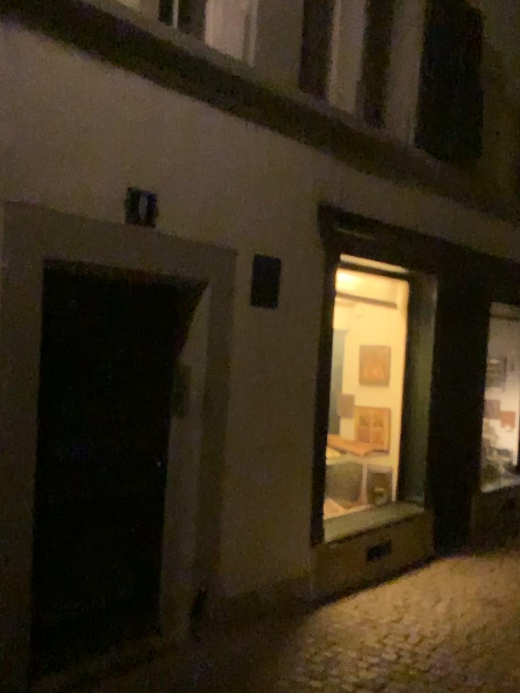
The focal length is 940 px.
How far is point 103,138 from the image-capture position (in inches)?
161

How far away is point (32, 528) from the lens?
4084mm

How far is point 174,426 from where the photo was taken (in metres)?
4.86

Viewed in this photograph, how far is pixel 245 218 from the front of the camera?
16.2 ft

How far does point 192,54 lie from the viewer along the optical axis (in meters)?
4.49

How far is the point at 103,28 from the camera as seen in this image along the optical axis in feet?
13.0

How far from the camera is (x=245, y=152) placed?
4913 mm

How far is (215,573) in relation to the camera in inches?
196
